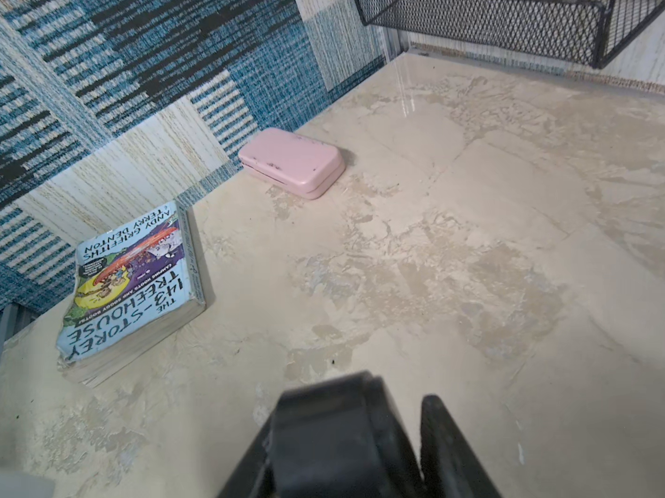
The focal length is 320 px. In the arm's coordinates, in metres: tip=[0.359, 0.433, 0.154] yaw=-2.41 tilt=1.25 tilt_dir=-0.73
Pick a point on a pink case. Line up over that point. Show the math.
Pink case: at (292, 161)
Where the gripper would land: (422, 490)
Error right in the picture ≈ -0.106 m
Error up in the picture ≈ 0.307 m
Picture right, in the arm's axes = (cos(yaw), sin(yaw)) = (cos(-2.41), sin(-2.41)) = (-0.744, -0.668)
Picture up, in the arm's axes = (-sin(yaw), cos(yaw)) = (0.668, -0.744)
Move = error right × picture right + error up × picture up = -0.106 × (-0.744, -0.668) + 0.307 × (0.668, -0.744) = (0.284, -0.158) m
New position = tip + move = (0.359, 0.433) + (0.284, -0.158) = (0.643, 0.275) m
Length of the move = √(0.284² + (-0.158)²) = 0.325 m
Lined up already (within 0.02 m)? 0.325 ≥ 0.02, so no
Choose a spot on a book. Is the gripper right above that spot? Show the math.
Book: at (138, 291)
Where the gripper would land: (422, 490)
Error right in the picture ≈ -0.274 m
Error up in the picture ≈ 0.172 m
Picture right, in the arm's axes = (cos(yaw), sin(yaw)) = (cos(-2.41), sin(-2.41)) = (-0.744, -0.668)
Picture up, in the arm's axes = (-sin(yaw), cos(yaw)) = (0.668, -0.744)
Move = error right × picture right + error up × picture up = -0.274 × (-0.744, -0.668) + 0.172 × (0.668, -0.744) = (0.319, 0.055) m
New position = tip + move = (0.359, 0.433) + (0.319, 0.055) = (0.678, 0.488) m
Length of the move = √(0.319² + 0.055²) = 0.324 m
Lined up (within 0.02 m)? 0.324 ≥ 0.02, so no
